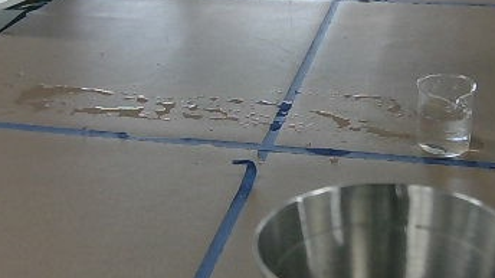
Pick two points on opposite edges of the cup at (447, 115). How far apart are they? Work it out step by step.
True size ≈ 4.7 cm
Edges: (418, 115), (472, 115)
Apparent size = 472 - 418 = 54 px
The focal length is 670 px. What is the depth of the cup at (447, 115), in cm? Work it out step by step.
Depth = focal length · true size / apparent size = 670 · 4.7 / 54 = 58.3 cm
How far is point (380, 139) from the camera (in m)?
0.603
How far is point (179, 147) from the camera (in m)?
0.594
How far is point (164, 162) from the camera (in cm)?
57.3
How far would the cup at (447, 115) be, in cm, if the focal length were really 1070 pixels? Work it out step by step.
Depth = focal length · true size / apparent size = 1070 · 4.7 / 54 = 93.1 cm
